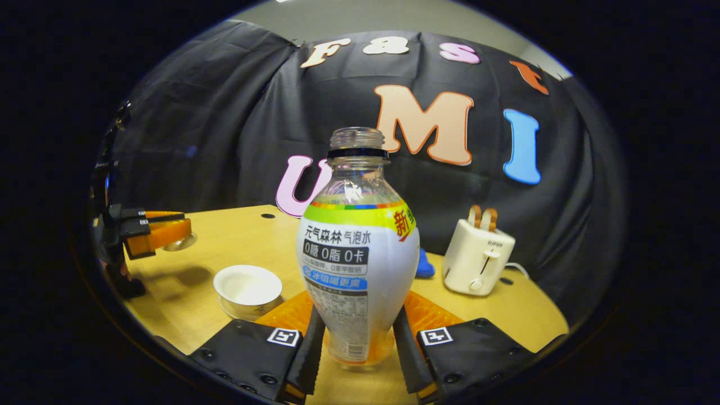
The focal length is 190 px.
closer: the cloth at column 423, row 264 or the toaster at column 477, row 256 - the toaster
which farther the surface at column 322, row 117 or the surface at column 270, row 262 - the surface at column 322, row 117
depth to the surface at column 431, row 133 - 575 mm
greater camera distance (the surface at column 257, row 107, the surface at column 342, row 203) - the surface at column 257, row 107
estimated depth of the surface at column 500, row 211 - 482 mm
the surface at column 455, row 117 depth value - 524 mm
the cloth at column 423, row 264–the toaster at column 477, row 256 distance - 153 mm
